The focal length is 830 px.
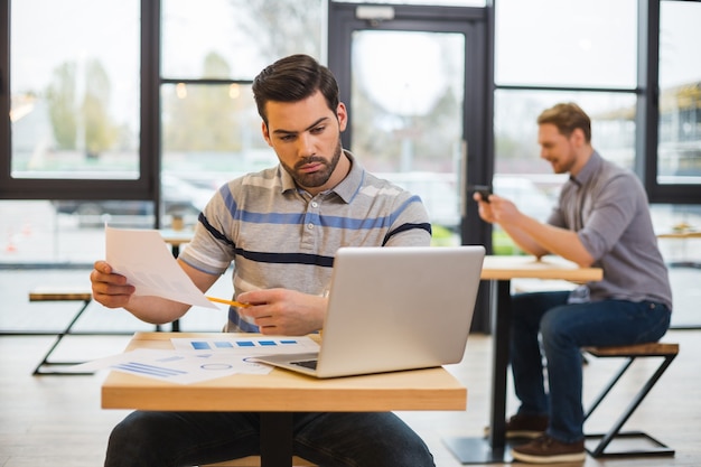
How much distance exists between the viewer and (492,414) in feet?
10.8

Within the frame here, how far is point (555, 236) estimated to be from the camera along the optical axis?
3.20m

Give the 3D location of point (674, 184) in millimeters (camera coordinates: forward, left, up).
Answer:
(6000, -2332, 354)

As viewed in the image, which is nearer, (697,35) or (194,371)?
(194,371)

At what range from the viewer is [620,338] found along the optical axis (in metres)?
3.16

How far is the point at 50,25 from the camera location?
215 inches

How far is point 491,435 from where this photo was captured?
3312 mm

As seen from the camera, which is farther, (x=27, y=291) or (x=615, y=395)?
(x=27, y=291)

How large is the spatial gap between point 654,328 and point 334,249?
5.70ft

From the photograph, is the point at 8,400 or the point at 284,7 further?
the point at 284,7

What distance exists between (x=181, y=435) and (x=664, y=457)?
7.52 feet

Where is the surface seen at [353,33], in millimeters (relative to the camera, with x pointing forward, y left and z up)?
(5605, -19, 1347)

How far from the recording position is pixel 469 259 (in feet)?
4.64

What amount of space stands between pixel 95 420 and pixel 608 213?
2320 mm

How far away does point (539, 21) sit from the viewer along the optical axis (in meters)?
5.78

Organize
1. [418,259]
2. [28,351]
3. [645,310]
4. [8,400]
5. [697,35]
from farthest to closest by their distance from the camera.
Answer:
1. [697,35]
2. [28,351]
3. [8,400]
4. [645,310]
5. [418,259]

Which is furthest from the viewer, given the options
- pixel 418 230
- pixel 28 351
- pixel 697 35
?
pixel 697 35

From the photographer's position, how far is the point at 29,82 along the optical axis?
549 cm

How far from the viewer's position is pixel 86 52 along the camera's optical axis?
5512 millimetres

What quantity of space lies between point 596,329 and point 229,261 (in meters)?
1.61

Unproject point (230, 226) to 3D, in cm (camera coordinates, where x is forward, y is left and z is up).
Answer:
(209, 30, 2)

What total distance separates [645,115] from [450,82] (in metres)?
1.41

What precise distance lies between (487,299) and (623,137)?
60.2 inches
